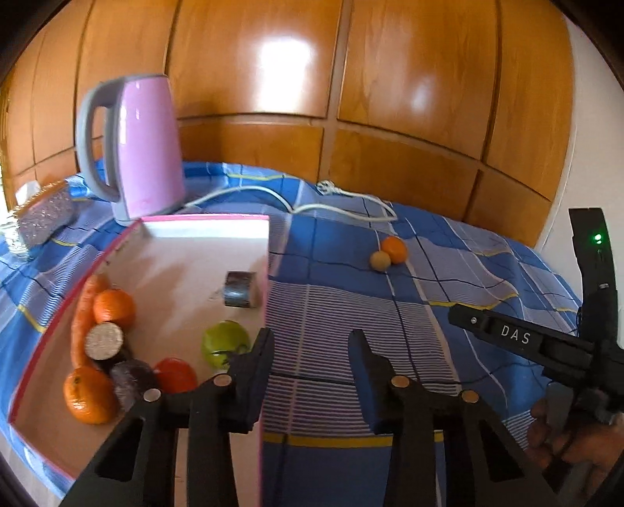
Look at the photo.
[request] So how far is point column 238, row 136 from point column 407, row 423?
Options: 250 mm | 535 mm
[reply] 535 mm
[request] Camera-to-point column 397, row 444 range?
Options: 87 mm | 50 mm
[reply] 50 mm
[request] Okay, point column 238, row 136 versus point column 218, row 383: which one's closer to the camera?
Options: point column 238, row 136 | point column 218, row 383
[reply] point column 218, row 383
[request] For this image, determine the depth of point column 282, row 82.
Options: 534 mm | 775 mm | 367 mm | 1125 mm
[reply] 367 mm
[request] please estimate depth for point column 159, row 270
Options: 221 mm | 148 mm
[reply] 221 mm
